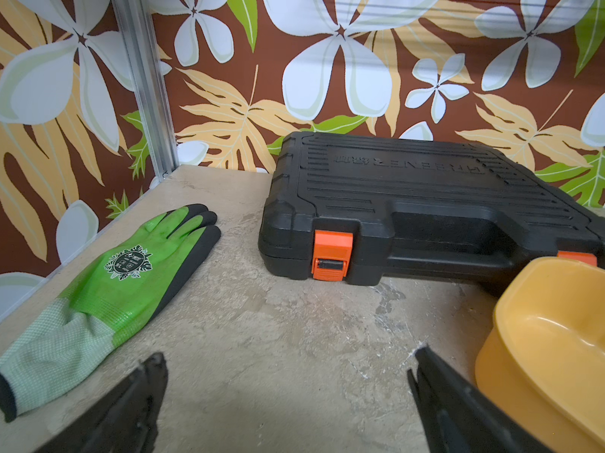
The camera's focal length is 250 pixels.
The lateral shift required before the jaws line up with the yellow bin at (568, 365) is 23.7 centimeters right.
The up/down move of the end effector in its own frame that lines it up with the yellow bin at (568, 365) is 11.6 centimeters down.
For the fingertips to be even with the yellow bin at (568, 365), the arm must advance 8.1 centimeters.
